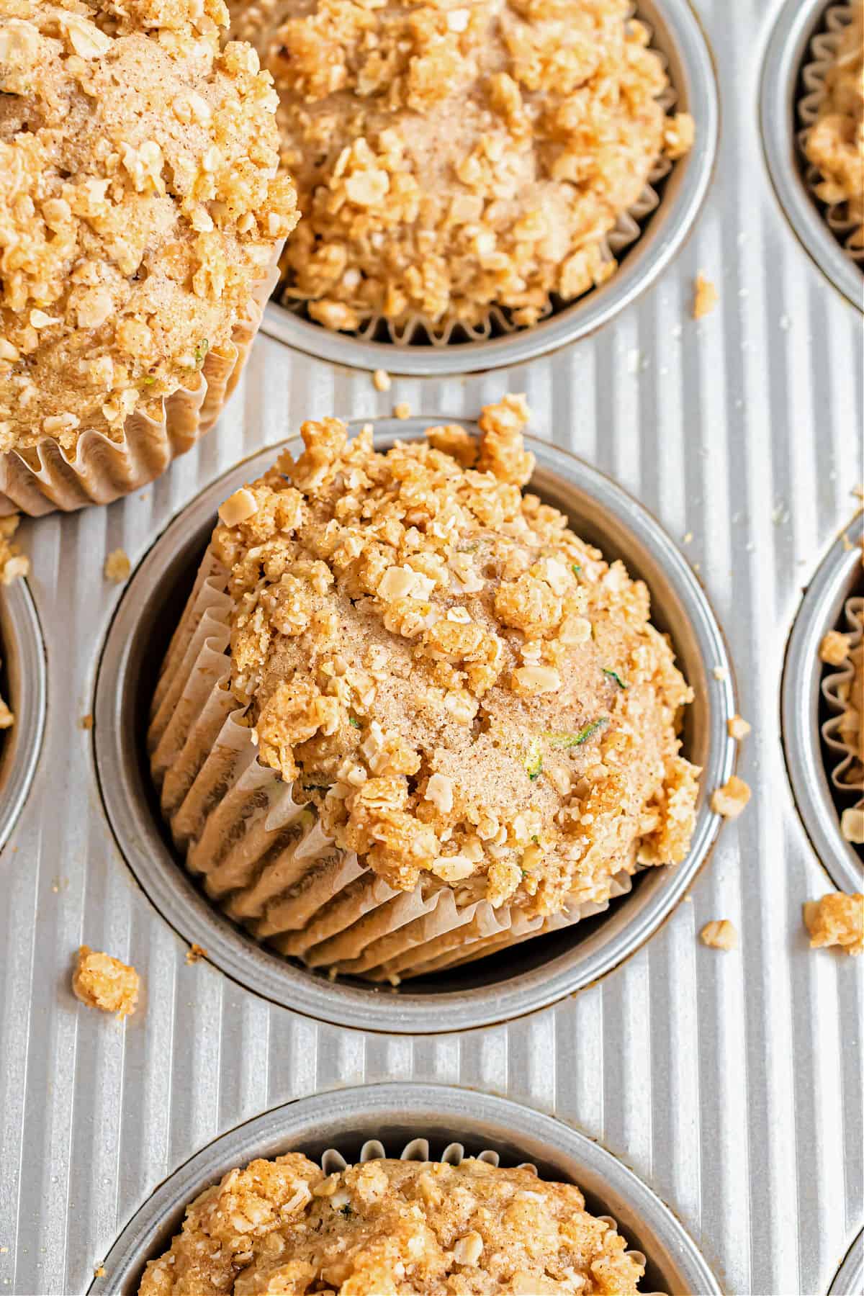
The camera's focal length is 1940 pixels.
Say the depth of the muffin located at (413,708). Report lengths in mm. Digits only.
Answer: 212
How far off is the spot at (823,88) from whoever took this picture, in mm? Digits only.
Answer: 269
farther from camera: the spot at (788,473) than the brown paper muffin liner located at (288,834)?
Answer: Yep
